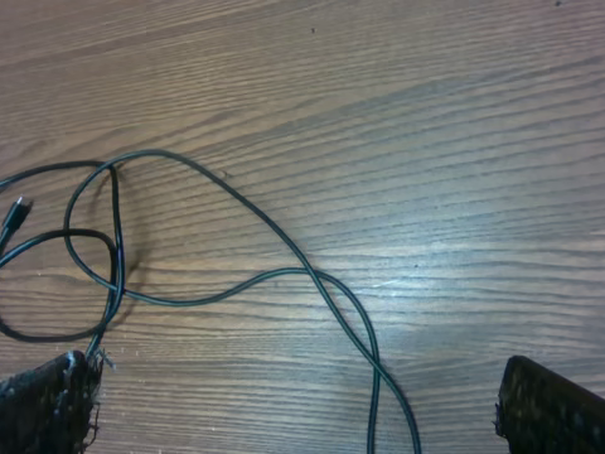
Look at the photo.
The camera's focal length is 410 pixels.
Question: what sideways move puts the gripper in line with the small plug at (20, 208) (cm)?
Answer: left by 25.0cm

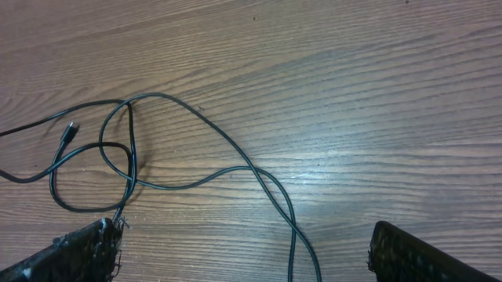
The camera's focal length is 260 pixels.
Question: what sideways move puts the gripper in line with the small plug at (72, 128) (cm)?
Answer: left by 24.9cm

